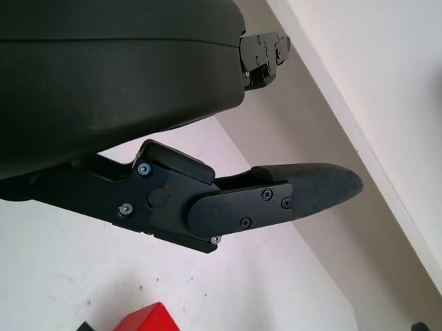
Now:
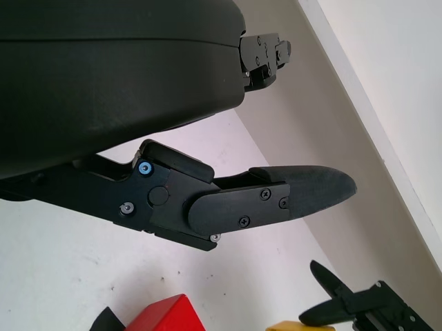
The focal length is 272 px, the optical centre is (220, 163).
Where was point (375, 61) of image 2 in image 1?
[345, 57]
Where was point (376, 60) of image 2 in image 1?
[347, 55]
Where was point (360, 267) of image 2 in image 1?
[343, 255]
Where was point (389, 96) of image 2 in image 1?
[361, 91]
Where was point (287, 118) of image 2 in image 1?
[264, 115]
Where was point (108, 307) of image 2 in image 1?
[85, 322]
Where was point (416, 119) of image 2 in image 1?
[387, 112]
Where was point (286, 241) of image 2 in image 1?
[268, 237]
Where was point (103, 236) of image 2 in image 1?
[78, 252]
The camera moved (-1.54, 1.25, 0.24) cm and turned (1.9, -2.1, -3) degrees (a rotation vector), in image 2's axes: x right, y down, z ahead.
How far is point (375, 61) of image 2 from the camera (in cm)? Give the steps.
Match in image 1: (345, 57)
Lens distortion: small
Corrected for the turn = (345, 57) rotated by (-1.9, 2.1, 3) degrees = (361, 72)
Parallax in x = 361 − 375 = -14 px
Pixels from centre = 361 − 220 = 141 px
Depth = (focal length × move right − pixels from centre × move ahead) / parallax = (272 × (-1.54) − 141 × 0.24) / (-14) = (-418.88 − 33.84) / (-14) = -452.72 / (-14) = 32.3 cm
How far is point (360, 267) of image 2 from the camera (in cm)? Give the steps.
Match in image 1: (343, 255)
Lens distortion: small
Corrected for the turn = (343, 255) rotated by (-1.9, 2.1, 3) degrees = (351, 274)
Parallax in x = 351 − 360 = -9 px, too small to triangulate
Depth ≈ 45.9 cm
